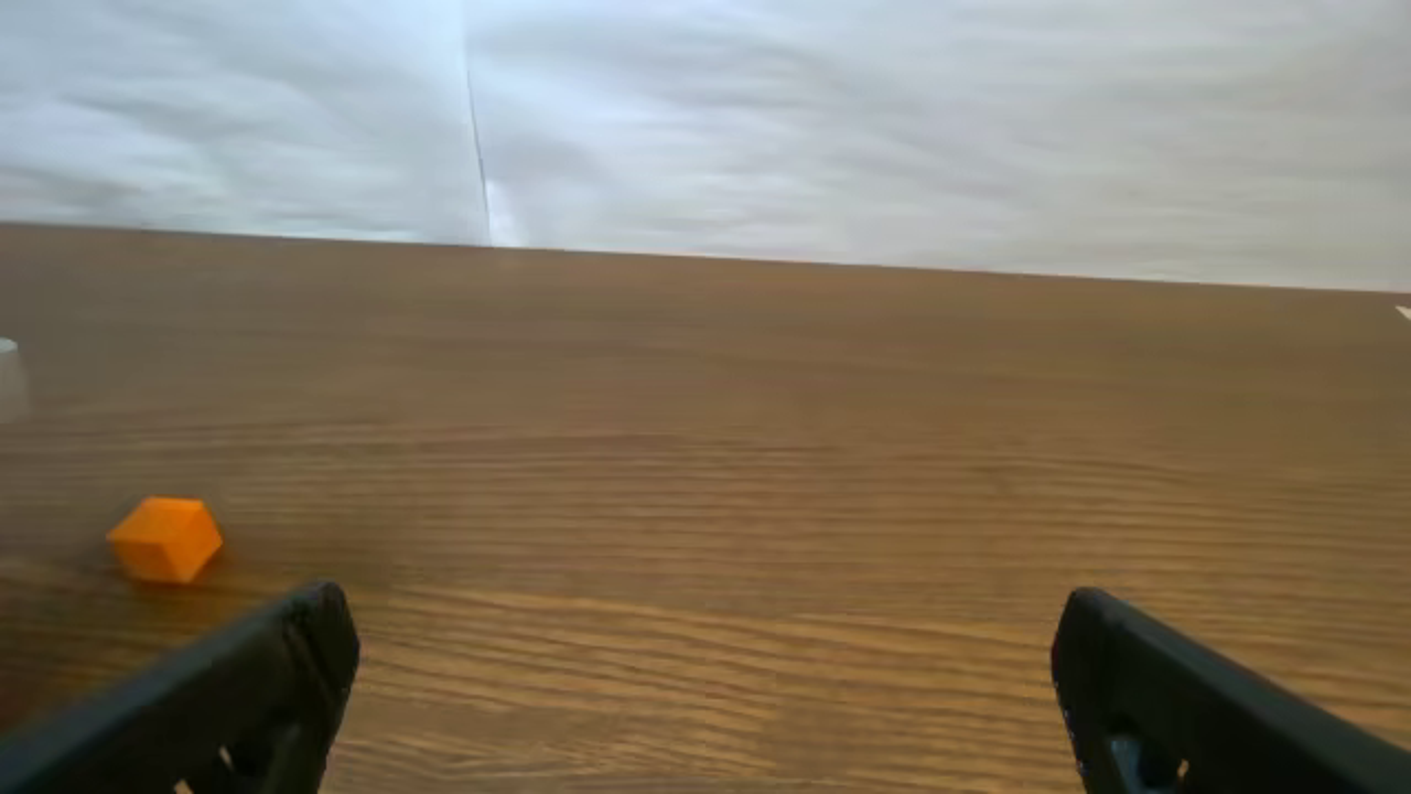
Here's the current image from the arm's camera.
- the orange cube at (168, 541) how wide
Roughly is fine.
- Roughly 4 centimeters.
- From this vantage point, how far off is the orange cube at (168, 541)? Roughly is fine.
- Roughly 31 centimeters.
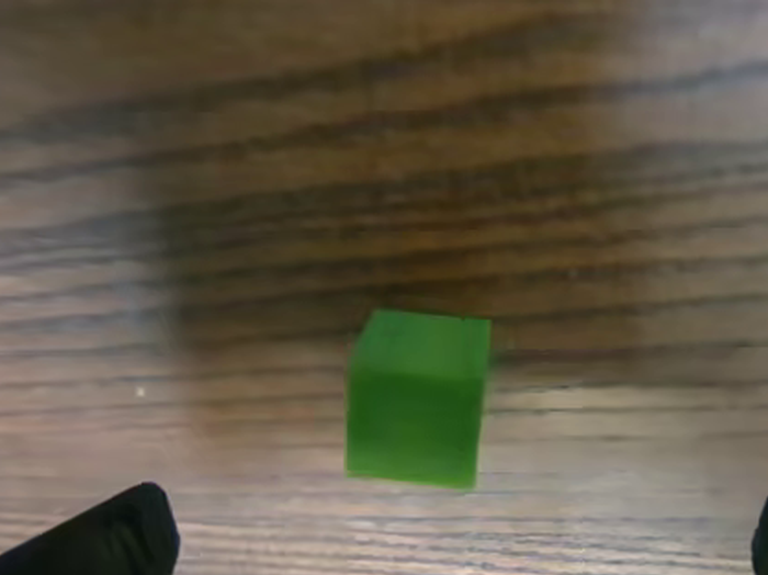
- From this vantage point, how far off is the green cube at (417, 397)? Roughly is fine.
- Roughly 11 centimeters.
